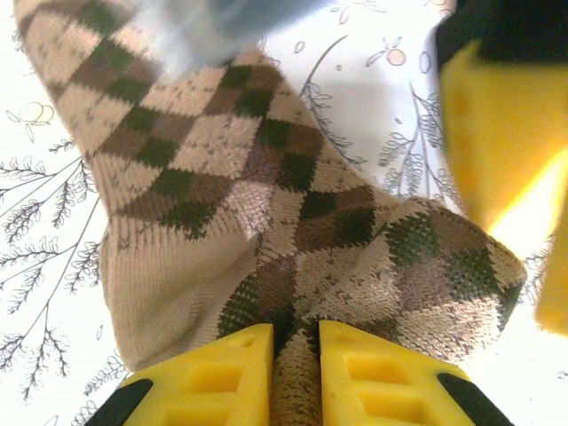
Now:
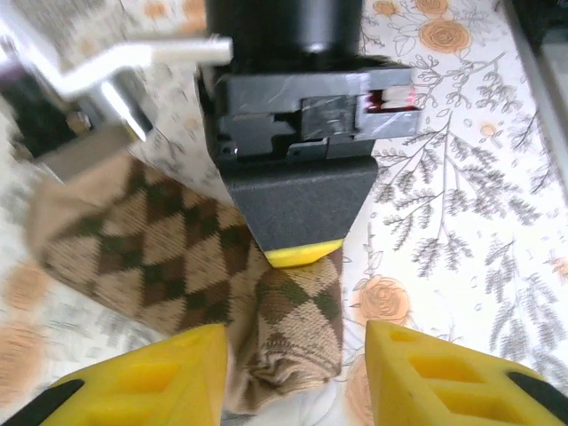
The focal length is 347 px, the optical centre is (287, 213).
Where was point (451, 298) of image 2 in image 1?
out of view
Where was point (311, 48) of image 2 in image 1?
out of view
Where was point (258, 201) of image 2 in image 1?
moved
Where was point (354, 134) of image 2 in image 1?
out of view
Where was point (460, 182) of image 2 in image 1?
out of view
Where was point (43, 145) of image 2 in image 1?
moved
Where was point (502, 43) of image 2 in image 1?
out of view
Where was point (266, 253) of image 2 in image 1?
moved
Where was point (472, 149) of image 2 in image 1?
out of view
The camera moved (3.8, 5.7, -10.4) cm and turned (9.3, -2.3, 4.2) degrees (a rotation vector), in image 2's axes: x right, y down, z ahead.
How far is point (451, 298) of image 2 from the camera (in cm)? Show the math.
In image 1: out of view, so can't triangulate
Depth: about 18.1 cm
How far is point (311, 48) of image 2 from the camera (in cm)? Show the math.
In image 1: out of view, so can't triangulate
Depth: about 10.7 cm
